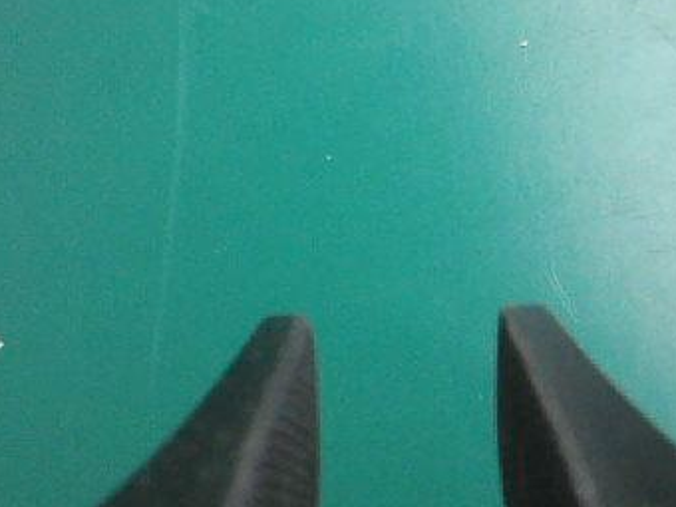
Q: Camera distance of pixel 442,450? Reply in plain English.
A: The scene depth at pixel 442,450 is 32.0 cm.
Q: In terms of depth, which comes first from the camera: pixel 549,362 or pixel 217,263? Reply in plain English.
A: In this photo, of pixel 549,362 and pixel 217,263, the one closer to the camera is pixel 549,362.
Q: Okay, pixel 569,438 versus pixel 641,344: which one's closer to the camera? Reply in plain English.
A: Weighing pixel 569,438 against pixel 641,344 for camera distance, the nearer is pixel 569,438.
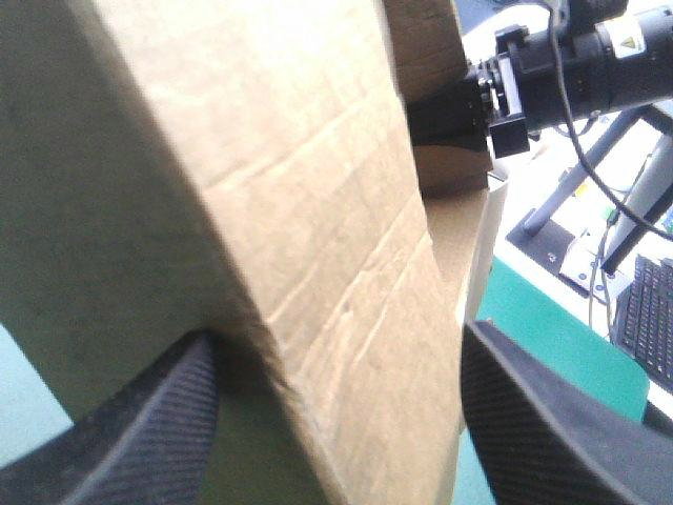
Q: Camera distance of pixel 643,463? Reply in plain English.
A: The scene depth at pixel 643,463 is 6.4 cm.
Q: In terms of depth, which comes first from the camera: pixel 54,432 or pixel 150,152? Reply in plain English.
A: In this photo, of pixel 54,432 and pixel 150,152, the one closer to the camera is pixel 150,152.
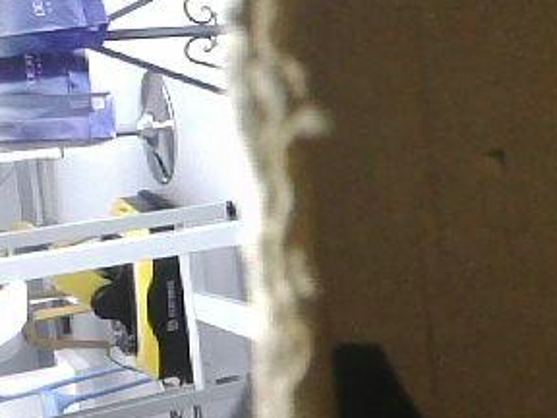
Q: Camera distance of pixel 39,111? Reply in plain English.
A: The scene depth at pixel 39,111 is 214.1 cm.
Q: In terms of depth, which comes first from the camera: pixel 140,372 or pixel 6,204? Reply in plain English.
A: In this photo, of pixel 140,372 and pixel 6,204, the one closer to the camera is pixel 140,372.
